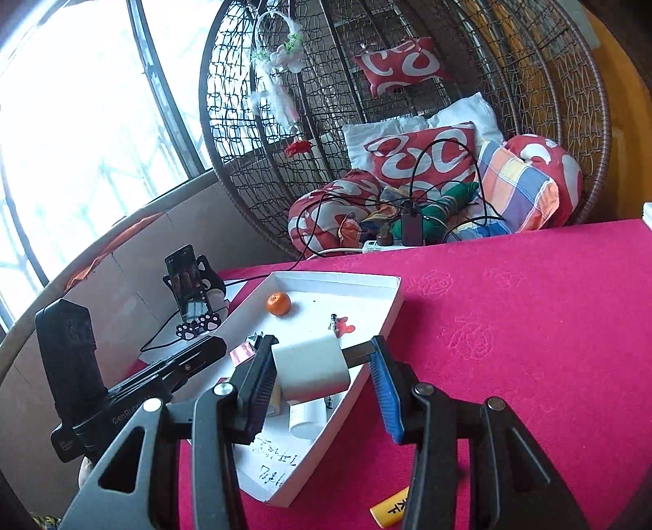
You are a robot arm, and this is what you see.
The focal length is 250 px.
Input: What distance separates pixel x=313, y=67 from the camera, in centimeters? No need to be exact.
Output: It's 68 cm away.
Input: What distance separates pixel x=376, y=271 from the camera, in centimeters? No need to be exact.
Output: I'd estimate 41 cm.
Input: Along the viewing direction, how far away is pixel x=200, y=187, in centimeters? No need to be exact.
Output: About 69 cm from the camera.
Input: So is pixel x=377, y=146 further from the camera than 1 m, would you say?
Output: No
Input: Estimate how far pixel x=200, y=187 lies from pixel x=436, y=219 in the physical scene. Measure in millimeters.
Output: That's roughly 673 mm.
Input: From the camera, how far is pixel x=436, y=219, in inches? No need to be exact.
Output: Roughly 19 in from the viewpoint.
